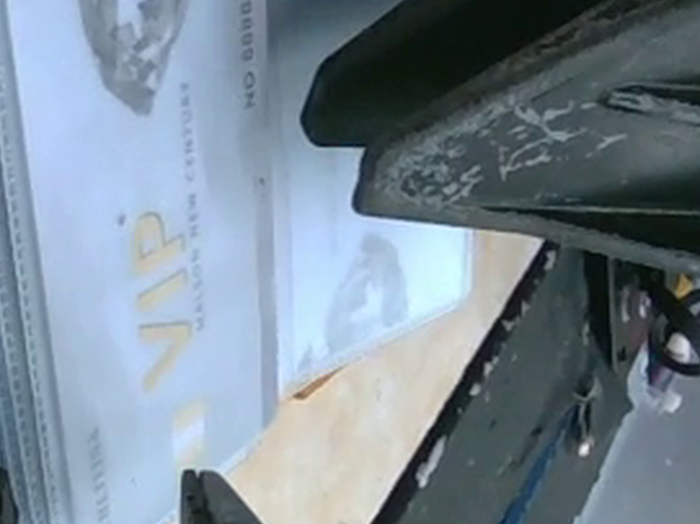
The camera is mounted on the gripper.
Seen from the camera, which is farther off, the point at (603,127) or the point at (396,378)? The point at (396,378) is the farther one.
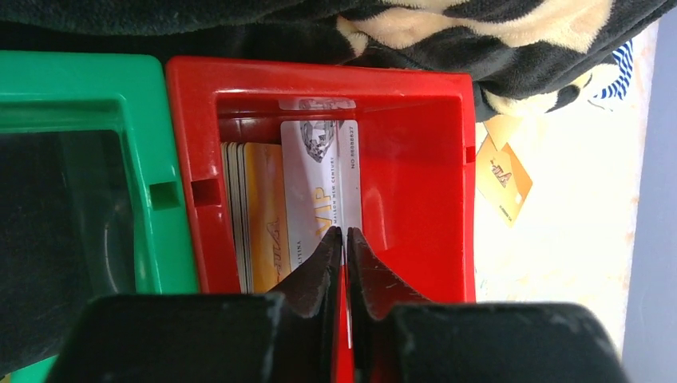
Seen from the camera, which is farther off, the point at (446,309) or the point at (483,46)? The point at (483,46) is the farther one.
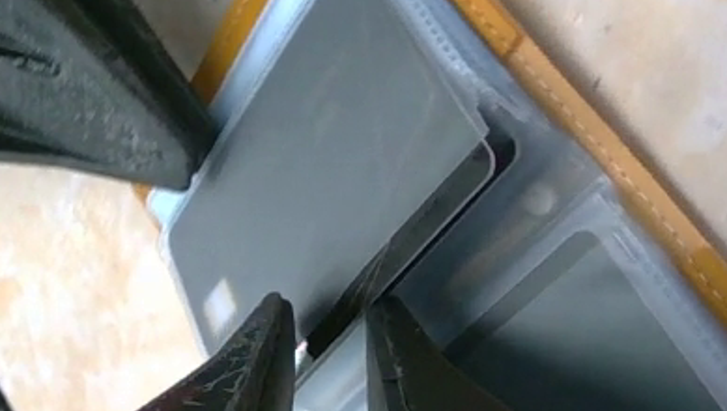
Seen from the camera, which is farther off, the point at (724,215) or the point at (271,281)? The point at (271,281) is the farther one.
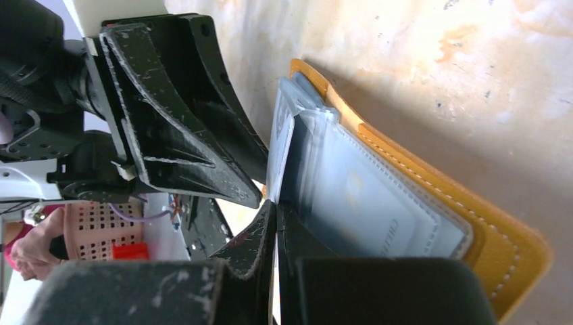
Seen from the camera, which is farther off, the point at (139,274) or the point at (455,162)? The point at (455,162) is the farther one.
